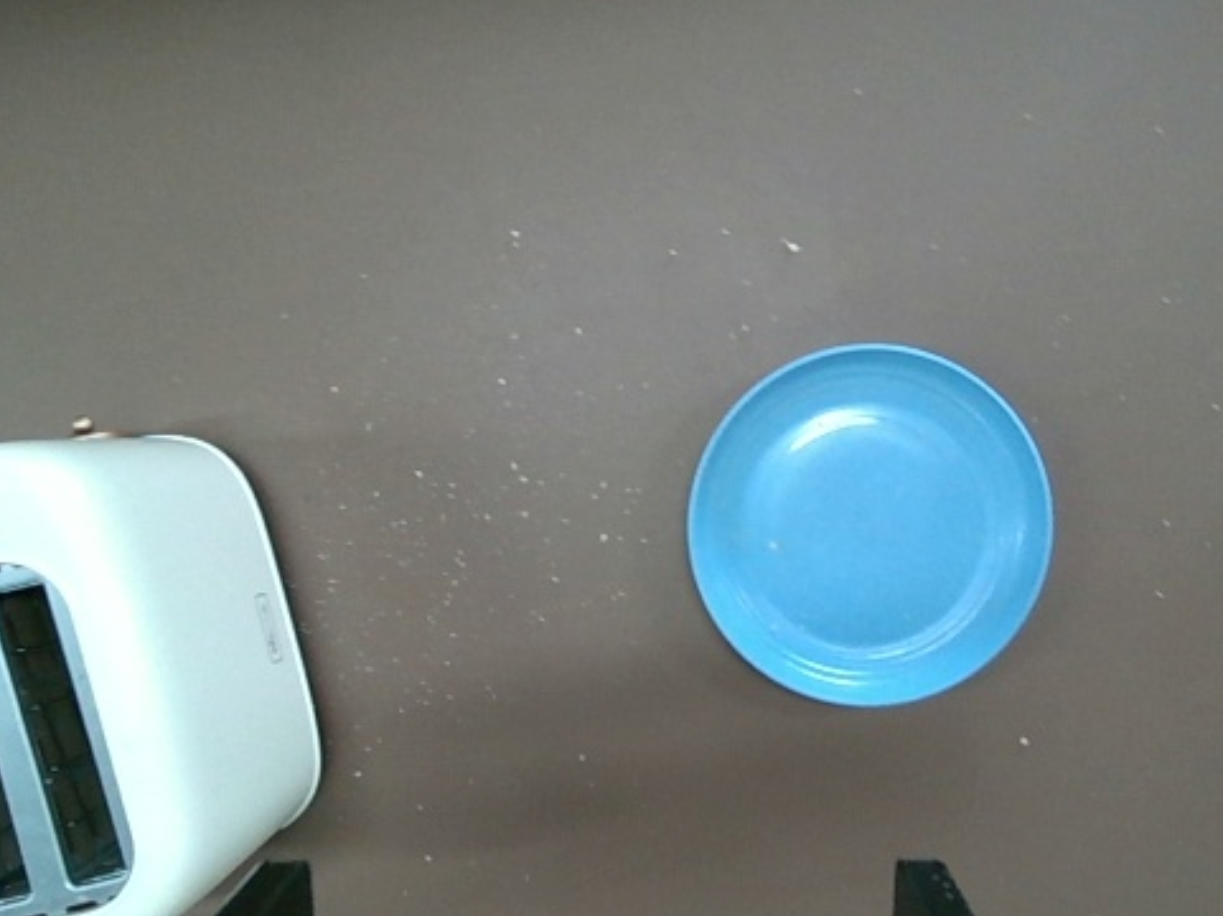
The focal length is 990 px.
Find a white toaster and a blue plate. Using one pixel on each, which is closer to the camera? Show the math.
White toaster: at (82, 721), depth ~ 42.1 cm
Blue plate: at (873, 492), depth ~ 55.1 cm
Depths: 42.1 < 55.1
Closer to the camera: white toaster
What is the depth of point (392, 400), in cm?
55.6
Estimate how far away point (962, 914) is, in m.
0.130
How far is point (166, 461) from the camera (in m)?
0.481
